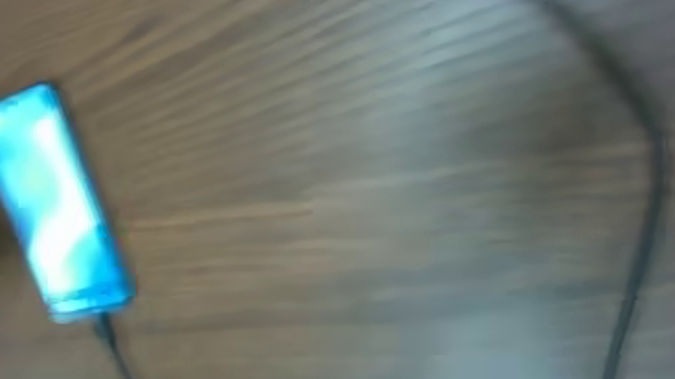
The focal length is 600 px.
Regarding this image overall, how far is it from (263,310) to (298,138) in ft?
0.38

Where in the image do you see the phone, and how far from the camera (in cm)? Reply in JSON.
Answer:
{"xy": [52, 229], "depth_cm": 40.6}

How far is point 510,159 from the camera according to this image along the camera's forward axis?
314 mm

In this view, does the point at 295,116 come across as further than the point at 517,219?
Yes

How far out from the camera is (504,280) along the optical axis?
330 mm

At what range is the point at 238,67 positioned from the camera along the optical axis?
34.6cm

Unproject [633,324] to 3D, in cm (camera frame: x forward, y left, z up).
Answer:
(31.6, -15.4, -7.1)

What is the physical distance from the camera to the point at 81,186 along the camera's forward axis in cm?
38.9

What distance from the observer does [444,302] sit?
1.129ft

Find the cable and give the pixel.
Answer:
(640, 256)

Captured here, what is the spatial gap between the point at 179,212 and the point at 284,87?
4.33 inches

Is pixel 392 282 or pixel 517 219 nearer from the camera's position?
pixel 517 219

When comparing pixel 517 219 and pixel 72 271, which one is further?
pixel 72 271

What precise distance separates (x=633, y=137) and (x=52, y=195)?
35.4 cm

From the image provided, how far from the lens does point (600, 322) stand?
32.1cm

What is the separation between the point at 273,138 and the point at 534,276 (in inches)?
6.49

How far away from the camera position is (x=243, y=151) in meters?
0.36

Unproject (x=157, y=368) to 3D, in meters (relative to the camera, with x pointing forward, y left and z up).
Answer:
(0.419, 0.130, -0.129)

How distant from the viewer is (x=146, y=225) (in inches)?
15.41
